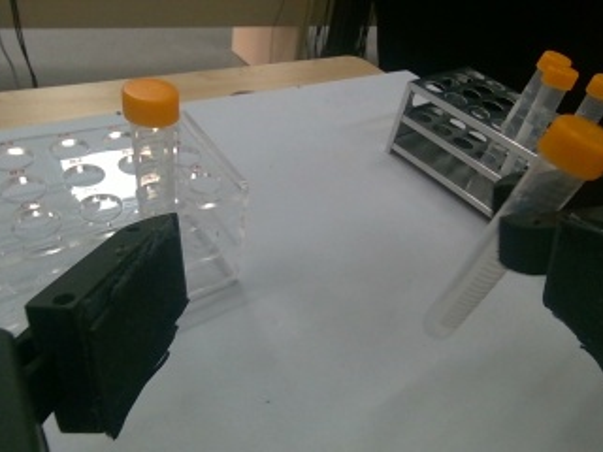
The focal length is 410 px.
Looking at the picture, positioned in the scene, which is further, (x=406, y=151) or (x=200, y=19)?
(x=200, y=19)

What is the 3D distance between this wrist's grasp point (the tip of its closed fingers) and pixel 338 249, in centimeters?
17.6

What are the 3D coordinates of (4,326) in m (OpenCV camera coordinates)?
(-0.132, 0.045, 0.187)

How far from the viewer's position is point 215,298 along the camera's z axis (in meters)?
0.240

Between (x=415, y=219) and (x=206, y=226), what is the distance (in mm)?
184

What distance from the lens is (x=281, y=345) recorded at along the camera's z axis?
0.224 meters

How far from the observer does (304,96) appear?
1.494 ft

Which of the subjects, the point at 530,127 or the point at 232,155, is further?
the point at 232,155

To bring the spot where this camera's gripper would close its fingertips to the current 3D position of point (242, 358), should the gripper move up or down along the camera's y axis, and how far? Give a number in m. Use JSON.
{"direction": "down", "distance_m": 0.063}

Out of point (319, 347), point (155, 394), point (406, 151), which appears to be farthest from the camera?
point (406, 151)

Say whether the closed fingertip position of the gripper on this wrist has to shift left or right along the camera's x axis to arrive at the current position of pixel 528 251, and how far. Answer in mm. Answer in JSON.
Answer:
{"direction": "right", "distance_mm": 60}

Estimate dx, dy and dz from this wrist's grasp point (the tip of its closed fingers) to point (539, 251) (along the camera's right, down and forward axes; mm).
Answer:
(64, 2, 20)

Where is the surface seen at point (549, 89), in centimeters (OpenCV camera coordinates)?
(17.3, -9.5, 27.5)

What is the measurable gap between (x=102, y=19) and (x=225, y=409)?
1473 mm

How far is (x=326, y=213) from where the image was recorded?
0.313 m

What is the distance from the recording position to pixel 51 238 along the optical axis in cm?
16.5

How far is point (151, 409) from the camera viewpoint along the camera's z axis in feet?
0.620

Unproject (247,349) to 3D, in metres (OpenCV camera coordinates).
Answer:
(-0.028, 0.066, 0.219)

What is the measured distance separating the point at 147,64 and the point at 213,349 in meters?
2.034

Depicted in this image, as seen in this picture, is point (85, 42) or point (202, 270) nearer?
point (202, 270)

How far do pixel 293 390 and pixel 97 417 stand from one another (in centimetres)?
15.0

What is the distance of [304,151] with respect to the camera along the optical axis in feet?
1.219

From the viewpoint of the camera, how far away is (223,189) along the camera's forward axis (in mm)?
203

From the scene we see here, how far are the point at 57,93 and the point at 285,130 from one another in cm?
22.6

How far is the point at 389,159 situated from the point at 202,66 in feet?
6.262

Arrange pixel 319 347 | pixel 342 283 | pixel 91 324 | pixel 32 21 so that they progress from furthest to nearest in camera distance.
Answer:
1. pixel 32 21
2. pixel 342 283
3. pixel 319 347
4. pixel 91 324

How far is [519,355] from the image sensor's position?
0.807 ft
